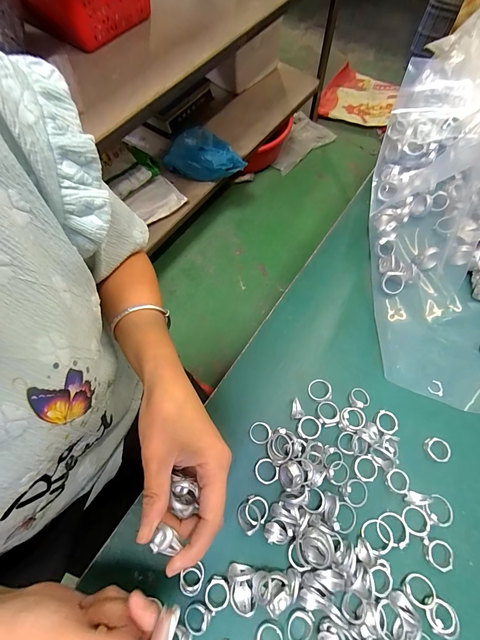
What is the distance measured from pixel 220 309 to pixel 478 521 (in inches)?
37.96

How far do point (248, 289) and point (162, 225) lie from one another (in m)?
0.385

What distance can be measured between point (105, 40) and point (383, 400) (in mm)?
1109

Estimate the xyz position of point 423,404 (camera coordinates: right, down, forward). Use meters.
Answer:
(0.191, 0.088, 0.322)

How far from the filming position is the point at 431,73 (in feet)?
1.455

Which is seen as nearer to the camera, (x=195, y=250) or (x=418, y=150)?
(x=418, y=150)

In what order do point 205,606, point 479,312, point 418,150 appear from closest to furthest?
point 205,606, point 479,312, point 418,150

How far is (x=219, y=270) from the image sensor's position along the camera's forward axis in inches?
48.34

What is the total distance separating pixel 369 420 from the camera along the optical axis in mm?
311

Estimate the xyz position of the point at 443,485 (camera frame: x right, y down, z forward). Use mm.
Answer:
(194, 158, 295)

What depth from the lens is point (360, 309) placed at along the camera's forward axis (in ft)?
1.190

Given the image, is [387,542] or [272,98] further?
[272,98]

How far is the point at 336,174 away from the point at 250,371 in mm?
1369

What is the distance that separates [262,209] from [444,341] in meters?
1.102

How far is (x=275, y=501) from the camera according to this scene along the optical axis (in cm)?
28.4

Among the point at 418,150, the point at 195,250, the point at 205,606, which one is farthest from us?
the point at 195,250

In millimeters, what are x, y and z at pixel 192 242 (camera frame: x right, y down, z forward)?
(-193, -316, 1266)

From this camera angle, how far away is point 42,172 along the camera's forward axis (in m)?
0.200

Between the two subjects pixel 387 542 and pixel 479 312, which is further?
pixel 479 312

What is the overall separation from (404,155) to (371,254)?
0.528 feet

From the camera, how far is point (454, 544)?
275 millimetres

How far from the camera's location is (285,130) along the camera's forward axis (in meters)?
1.245

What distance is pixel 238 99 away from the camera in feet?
4.225
